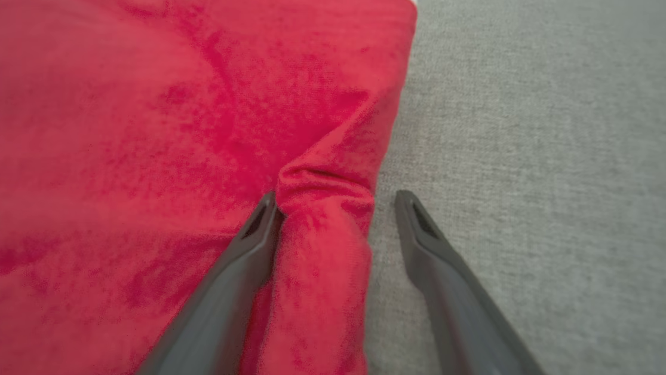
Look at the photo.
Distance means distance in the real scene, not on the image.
distance the spot at [427, 71] to the spot at [557, 311]: 4.1 in
the spot at [460, 295] depth estimate: 2.7 in
the spot at [557, 311] distance from lens: 3.1 in
deeper of the spot at [427, 71] and the spot at [482, 306]: The spot at [427, 71]
estimated depth of the spot at [208, 332]: 2.4 in
camera-to-spot at [249, 264] distance: 3.1 in
the spot at [406, 101] camera range: 4.9 in
real distance the spot at [482, 306] to the spot at [208, 332]: 2.3 in
